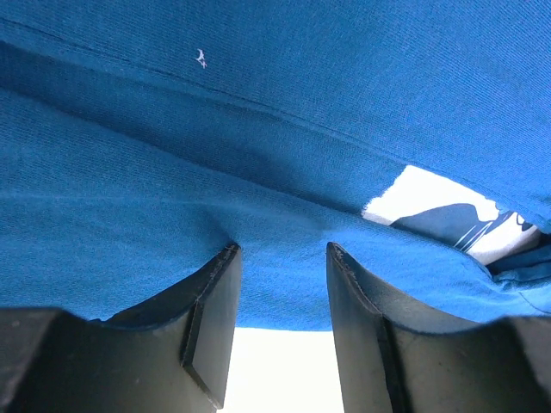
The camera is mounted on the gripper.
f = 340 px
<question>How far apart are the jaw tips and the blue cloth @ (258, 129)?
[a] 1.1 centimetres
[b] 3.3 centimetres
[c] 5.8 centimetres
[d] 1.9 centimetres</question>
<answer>[c]</answer>
